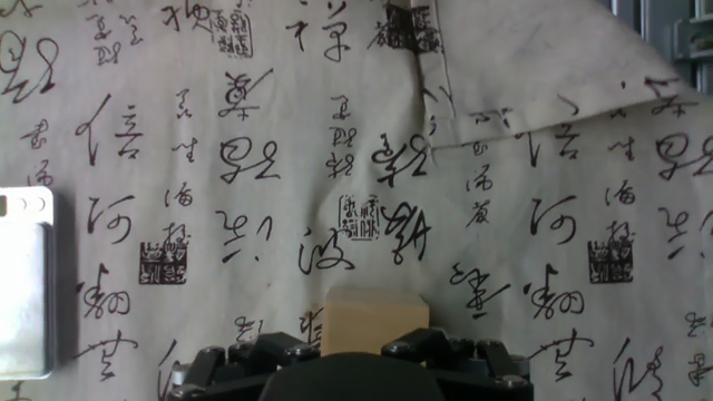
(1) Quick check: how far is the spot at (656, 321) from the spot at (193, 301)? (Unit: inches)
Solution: 12.2 inches
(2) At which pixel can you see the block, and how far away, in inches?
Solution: (374, 310), 11.1 inches
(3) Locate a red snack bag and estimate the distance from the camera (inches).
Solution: red snack bag not visible
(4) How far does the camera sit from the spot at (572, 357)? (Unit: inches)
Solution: 13.2 inches
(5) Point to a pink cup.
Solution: pink cup not found
